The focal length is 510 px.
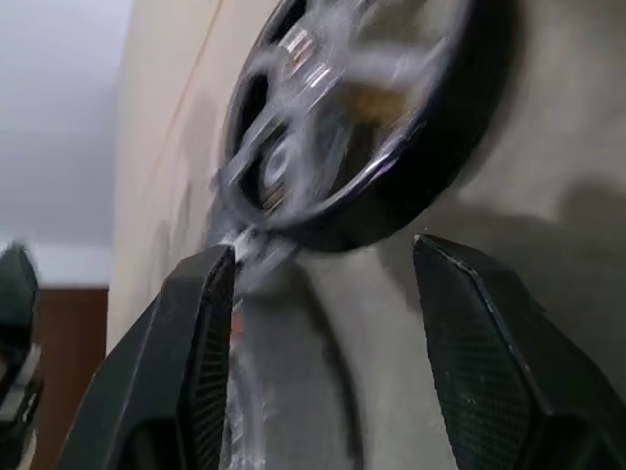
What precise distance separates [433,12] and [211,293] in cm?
7.7

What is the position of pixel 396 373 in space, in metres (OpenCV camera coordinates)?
(0.019, 0.032, 0.118)

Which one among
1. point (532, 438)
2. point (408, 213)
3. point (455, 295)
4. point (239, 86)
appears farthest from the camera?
point (239, 86)

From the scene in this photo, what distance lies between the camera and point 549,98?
88 mm

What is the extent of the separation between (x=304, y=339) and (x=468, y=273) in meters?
0.07

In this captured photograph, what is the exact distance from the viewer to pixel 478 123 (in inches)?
3.86

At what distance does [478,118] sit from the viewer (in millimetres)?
98

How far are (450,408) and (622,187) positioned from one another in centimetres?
4.4

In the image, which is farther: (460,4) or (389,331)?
(389,331)

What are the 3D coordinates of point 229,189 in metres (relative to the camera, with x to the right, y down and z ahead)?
(-0.027, -0.015, 0.158)

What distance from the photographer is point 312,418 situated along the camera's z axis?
0.14 meters

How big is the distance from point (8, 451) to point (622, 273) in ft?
0.88

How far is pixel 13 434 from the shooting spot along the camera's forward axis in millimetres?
238

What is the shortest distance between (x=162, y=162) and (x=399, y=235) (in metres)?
0.37

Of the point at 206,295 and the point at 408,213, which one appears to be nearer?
the point at 206,295

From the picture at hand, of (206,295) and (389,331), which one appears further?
(389,331)

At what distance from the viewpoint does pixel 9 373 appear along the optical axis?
25.6 centimetres

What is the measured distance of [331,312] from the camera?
14.3 centimetres

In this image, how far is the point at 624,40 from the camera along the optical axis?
0.08 metres

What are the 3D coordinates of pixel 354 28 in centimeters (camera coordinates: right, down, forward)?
(1.0, -4.8, 11.6)

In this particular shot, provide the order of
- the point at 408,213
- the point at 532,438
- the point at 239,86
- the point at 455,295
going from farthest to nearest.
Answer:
1. the point at 239,86
2. the point at 408,213
3. the point at 455,295
4. the point at 532,438

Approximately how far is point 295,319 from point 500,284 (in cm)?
8.1

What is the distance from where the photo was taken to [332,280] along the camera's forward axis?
5.61 inches
